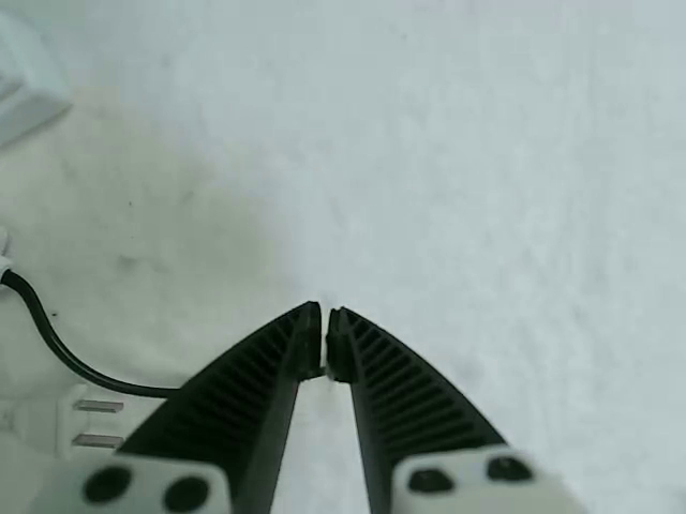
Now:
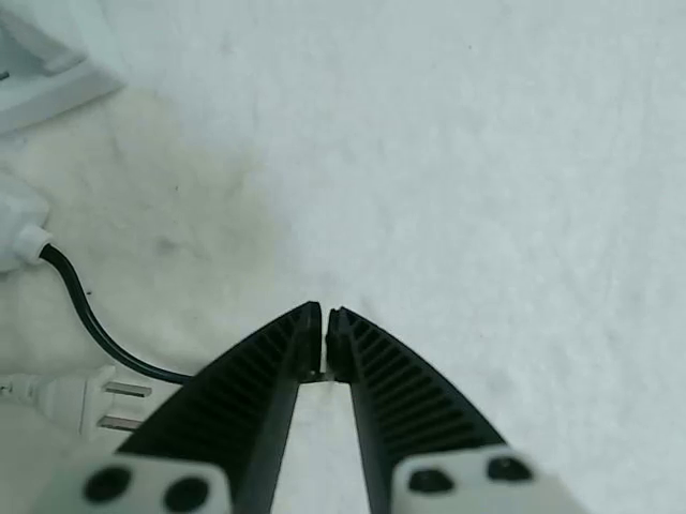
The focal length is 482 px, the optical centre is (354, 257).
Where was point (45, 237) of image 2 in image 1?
[5, 263]
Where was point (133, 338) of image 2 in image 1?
[101, 356]
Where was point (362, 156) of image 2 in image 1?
[313, 157]
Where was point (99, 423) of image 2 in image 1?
[74, 442]
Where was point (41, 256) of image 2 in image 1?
[2, 282]
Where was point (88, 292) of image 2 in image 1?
[53, 314]
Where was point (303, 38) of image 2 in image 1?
[243, 43]
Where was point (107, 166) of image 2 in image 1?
[60, 188]
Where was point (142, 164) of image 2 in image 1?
[94, 183]
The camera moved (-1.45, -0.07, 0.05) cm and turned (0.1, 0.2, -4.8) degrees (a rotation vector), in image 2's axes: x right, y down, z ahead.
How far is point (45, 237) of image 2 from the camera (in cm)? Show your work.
Same point in image 1: (5, 263)
Lens distortion: small
With the camera's turn undone = (5, 263) rotated by (-0.1, -0.2, 4.8) degrees = (3, 234)
Shift in x = 3 - 45 = -42 px
Pixels from centre = 3 - 354 = -351 px
Depth = (focal length * move right - pixels from centre * move ahead) / shift = (482 * (-1.45) - (-351) * 0.05) / (-42) = (-698.9 - (-17.55)) / (-42) = -681.35 / (-42) = 16.2 cm
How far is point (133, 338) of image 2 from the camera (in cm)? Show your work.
Same point in image 1: (101, 356)
Lens distortion: small
With the camera's turn undone = (101, 356) rotated by (-0.1, -0.2, 4.8) degrees = (91, 335)
Shift in x = 91 - 133 = -42 px
Pixels from centre = 91 - 354 = -263 px
Depth = (focal length * move right - pixels from centre * move ahead) / shift = (482 * (-1.45) - (-263) * 0.05) / (-42) = (-698.9 - (-13.15)) / (-42) = -685.75 / (-42) = 16.3 cm
